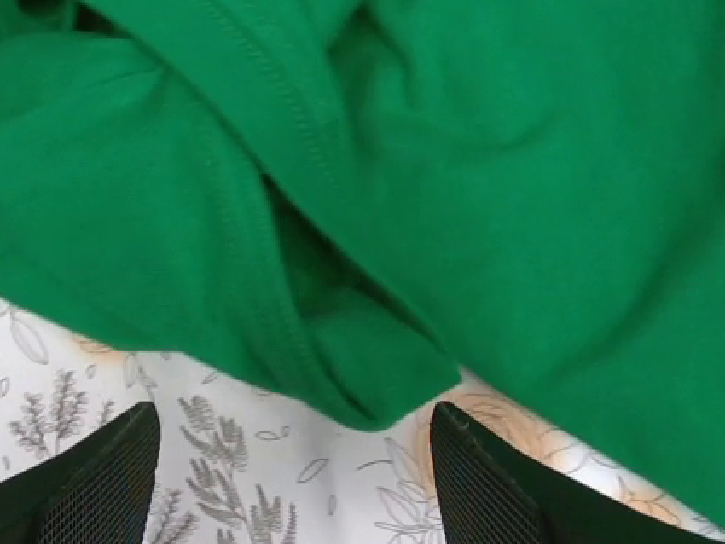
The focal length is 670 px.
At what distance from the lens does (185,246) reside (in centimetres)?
18.1

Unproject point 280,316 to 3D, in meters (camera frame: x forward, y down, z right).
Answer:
(0.175, 0.012, -0.022)

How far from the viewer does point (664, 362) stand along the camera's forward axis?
206 millimetres

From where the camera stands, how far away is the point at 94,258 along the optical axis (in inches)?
7.17

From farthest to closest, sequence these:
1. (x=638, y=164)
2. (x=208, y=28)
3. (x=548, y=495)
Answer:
(x=638, y=164) > (x=208, y=28) > (x=548, y=495)

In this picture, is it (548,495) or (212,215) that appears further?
(212,215)

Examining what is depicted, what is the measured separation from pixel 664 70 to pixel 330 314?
0.126m

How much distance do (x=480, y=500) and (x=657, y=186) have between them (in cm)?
13.9

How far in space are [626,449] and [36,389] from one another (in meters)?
0.204

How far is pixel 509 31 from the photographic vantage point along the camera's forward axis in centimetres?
21.8

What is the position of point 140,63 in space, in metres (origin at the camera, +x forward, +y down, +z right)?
(0.182, -0.056, -0.060)

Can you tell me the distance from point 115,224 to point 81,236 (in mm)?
10

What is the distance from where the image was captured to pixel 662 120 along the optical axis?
0.214 meters

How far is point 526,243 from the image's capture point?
21.4 centimetres

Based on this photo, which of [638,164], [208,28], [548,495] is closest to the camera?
[548,495]

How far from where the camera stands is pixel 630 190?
0.213m

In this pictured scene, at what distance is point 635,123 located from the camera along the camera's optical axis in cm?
21.5

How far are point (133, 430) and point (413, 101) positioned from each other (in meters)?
0.143

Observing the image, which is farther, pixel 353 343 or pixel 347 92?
pixel 347 92

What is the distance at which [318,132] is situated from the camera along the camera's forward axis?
0.187 metres

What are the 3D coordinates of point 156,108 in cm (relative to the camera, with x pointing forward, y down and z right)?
(18.1, -4.4, -5.6)

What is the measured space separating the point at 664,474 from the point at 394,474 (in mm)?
82

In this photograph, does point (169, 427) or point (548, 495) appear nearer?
point (548, 495)
